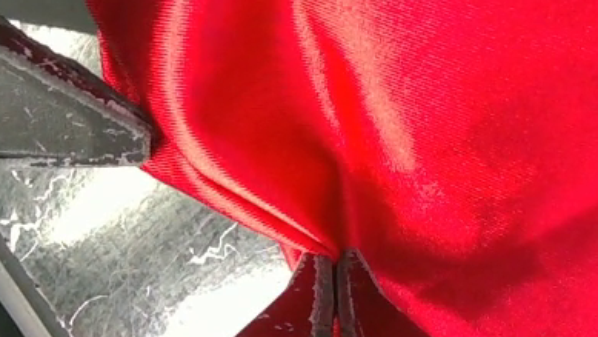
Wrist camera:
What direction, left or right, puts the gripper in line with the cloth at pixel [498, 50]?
right
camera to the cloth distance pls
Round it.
5 inches
